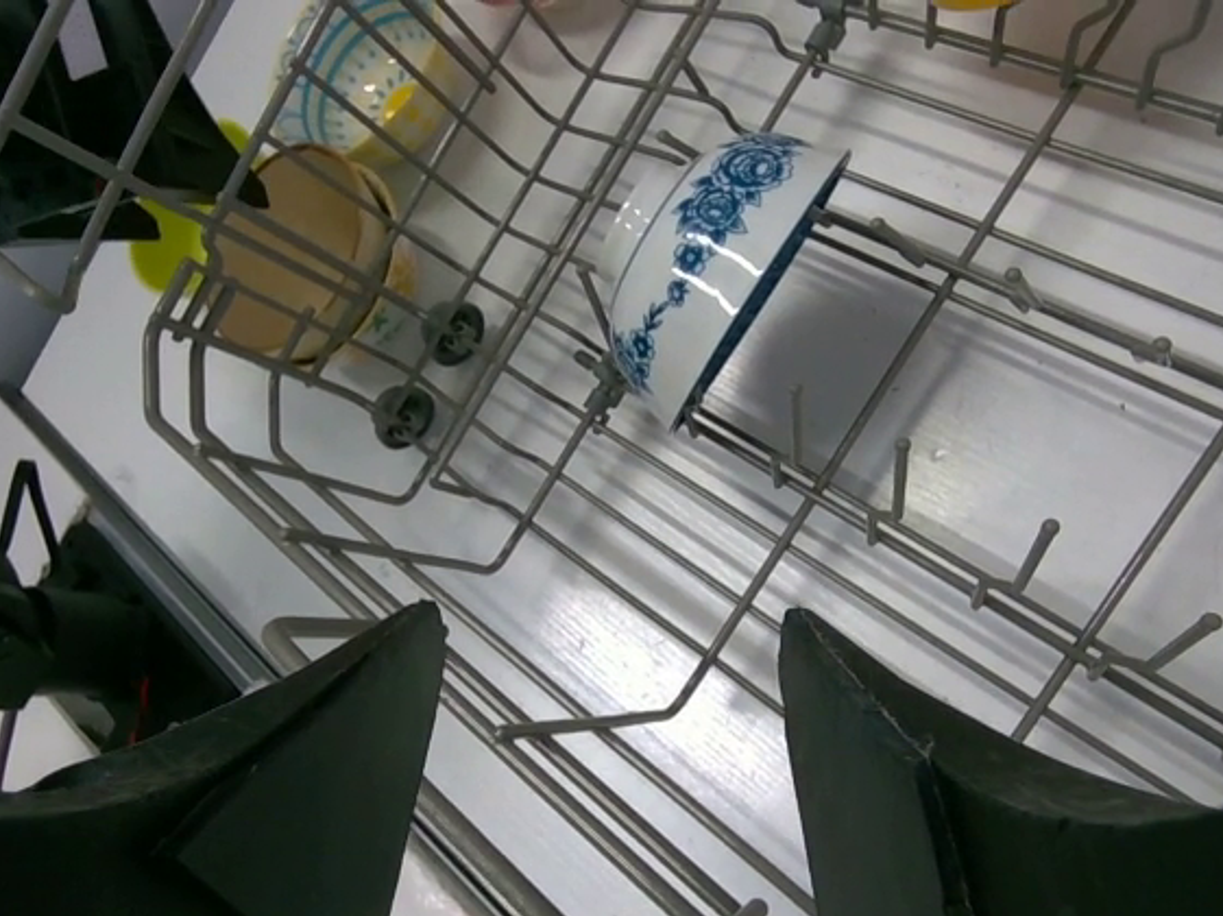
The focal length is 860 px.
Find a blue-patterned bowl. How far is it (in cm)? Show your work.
Pixel: (698, 249)
Edge pixels: (620, 368), (771, 134)
Apparent size = sqrt((771 - 620)**2 + (368 - 134)**2) = 278 px
True size ~ 9.2 cm
Distance from the camera = focal length * true size / apparent size = 860 * 9.2 / 278 = 28.5 cm
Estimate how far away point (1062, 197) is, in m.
0.343
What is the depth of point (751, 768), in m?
0.360
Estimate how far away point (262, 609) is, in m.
0.498
